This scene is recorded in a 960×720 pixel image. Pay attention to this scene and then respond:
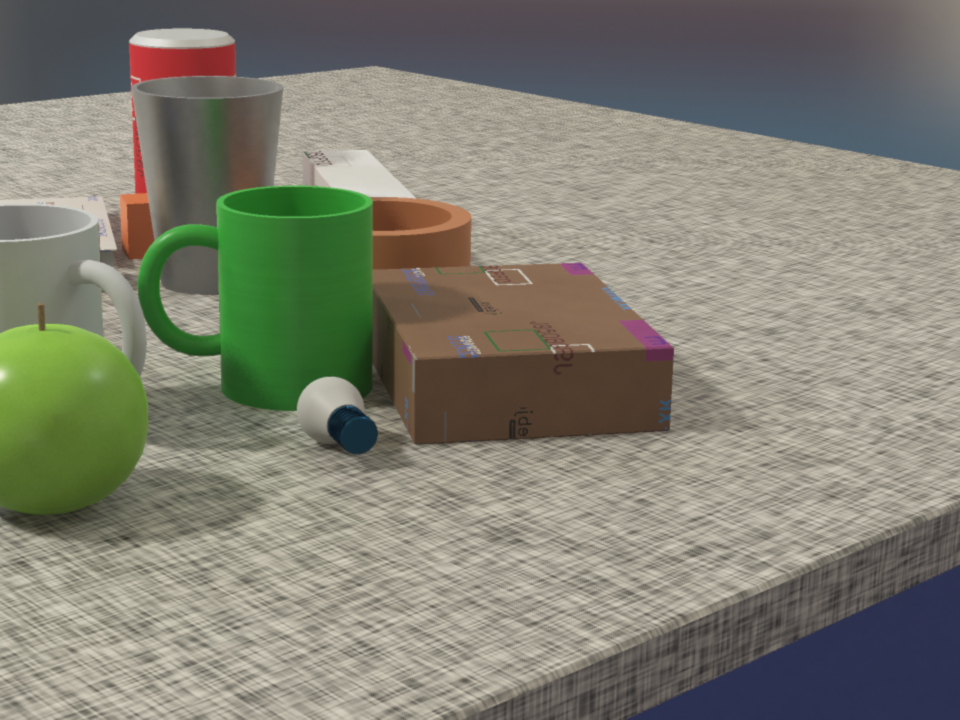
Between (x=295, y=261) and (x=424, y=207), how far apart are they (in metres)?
0.232

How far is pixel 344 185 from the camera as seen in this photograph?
1113 mm

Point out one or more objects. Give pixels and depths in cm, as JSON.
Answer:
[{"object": "box", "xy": [516, 354], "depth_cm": 77.1}, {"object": "cup", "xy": [203, 158], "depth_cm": 97.2}]

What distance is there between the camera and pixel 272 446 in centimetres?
76.9

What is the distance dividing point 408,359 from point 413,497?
0.274ft

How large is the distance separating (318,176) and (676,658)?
610 mm

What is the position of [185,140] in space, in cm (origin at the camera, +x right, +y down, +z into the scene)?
(-15.9, -11.8, 96.8)

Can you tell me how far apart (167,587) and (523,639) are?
0.424 ft

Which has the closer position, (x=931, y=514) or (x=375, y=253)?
(x=931, y=514)

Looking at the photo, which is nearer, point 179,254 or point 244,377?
point 244,377

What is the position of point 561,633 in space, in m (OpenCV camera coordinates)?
(0.027, 0.091, 0.600)

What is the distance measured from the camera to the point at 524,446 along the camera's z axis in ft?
2.542

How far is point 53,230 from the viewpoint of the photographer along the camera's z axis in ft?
2.641

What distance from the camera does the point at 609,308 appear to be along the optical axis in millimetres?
843

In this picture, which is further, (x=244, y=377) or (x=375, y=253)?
(x=375, y=253)

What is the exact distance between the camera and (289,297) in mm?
799

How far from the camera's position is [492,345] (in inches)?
30.77

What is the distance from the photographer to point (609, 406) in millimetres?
787
